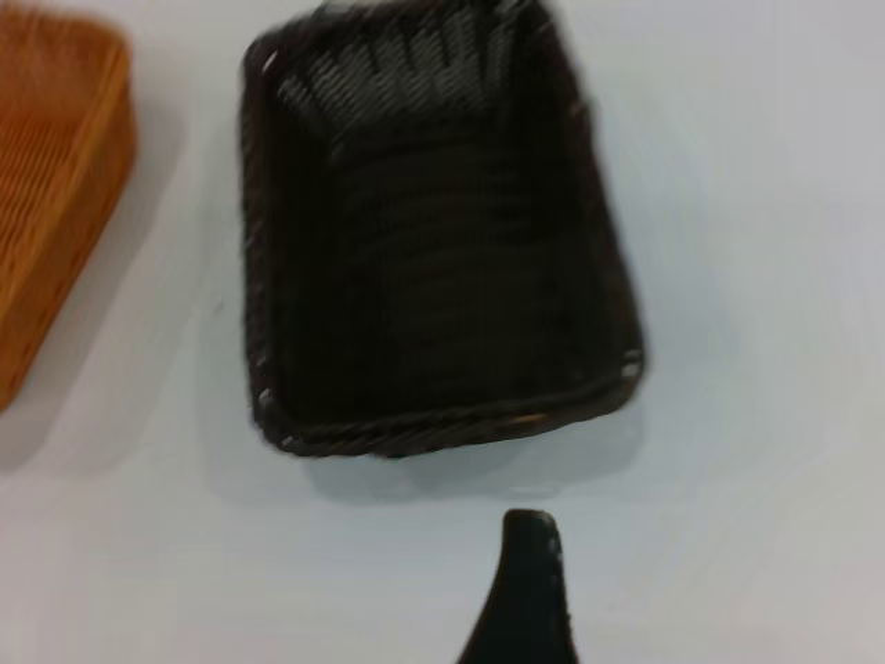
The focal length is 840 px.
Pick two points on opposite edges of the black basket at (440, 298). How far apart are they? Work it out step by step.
Physical size ≈ 20.8 cm
Opposite edges: (244, 247), (606, 204)
Size in the image = √((606 − 244)² + (247 − 204)²) = 365 px
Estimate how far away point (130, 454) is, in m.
0.550
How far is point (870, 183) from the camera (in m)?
0.570
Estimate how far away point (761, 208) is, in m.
0.572
